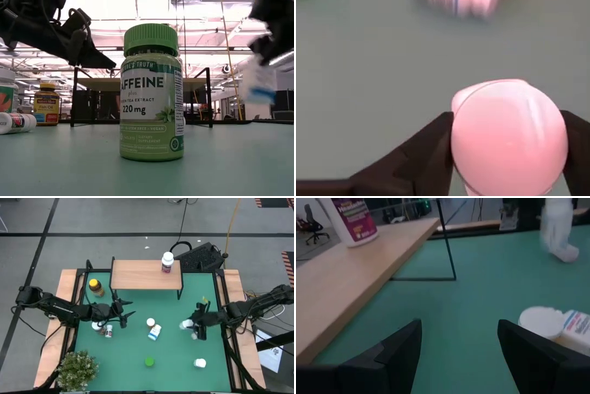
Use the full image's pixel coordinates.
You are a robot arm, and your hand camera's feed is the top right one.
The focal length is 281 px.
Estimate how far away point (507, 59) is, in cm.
25.7
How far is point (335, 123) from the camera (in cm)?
23.2
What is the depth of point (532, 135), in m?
0.089
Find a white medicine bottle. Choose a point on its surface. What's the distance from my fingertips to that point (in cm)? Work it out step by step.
Where the fingertips would meet: pixel (503, 121), depth: about 10.9 cm
White medicine bottle: pixel (507, 143), depth: about 8.8 cm
Forward = object depth - fingertip depth = 8.8 - 10.9 = -2.1 cm
Right of the fingertips: about -0.1 cm
Down from the fingertips: about 0.3 cm
Straight-line distance = sqrt(forward^2 + right^2 + down^2) = sqrt((-2.1)^2 + (-0.1)^2 + 0.3^2) = 2.1 cm
